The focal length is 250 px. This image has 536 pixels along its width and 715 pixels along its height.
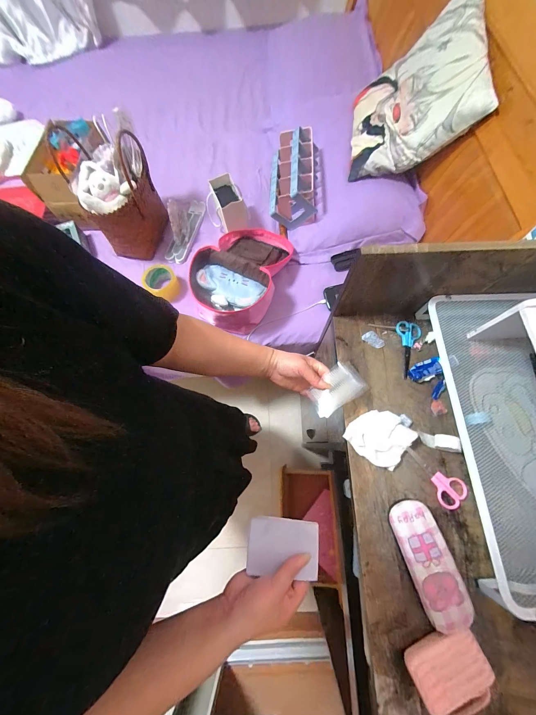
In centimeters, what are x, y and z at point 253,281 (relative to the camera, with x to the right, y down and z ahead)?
(-4.3, -22.3, 74.0)

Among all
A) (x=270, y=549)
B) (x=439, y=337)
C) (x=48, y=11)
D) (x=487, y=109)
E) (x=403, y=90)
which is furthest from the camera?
(x=48, y=11)

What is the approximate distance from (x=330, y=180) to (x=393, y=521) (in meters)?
0.95

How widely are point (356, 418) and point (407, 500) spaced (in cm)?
14.4

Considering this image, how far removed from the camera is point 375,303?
0.49m

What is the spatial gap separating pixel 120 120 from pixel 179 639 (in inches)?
40.02

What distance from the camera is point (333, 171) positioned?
0.84 metres

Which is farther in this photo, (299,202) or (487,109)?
(299,202)

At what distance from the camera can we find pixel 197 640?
0.920 feet

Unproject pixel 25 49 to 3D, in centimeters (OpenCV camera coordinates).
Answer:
(-121.9, -155.1, 126.8)

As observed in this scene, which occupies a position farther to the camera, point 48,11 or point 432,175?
point 48,11

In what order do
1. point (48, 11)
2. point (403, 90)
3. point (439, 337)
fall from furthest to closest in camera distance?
1. point (48, 11)
2. point (403, 90)
3. point (439, 337)

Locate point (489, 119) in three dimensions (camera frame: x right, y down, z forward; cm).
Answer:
(50.0, -53.7, 56.9)

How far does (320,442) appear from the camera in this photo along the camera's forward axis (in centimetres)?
120.6

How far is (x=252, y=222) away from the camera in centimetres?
90.8

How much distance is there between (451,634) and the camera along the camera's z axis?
340 mm

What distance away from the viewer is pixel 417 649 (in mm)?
346

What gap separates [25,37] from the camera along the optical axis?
125.8 cm

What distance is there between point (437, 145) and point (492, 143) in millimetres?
132

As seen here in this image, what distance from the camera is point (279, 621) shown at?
29.7 centimetres

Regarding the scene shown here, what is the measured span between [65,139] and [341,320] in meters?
1.07

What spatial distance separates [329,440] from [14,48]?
2.52m

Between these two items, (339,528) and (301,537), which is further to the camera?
(339,528)
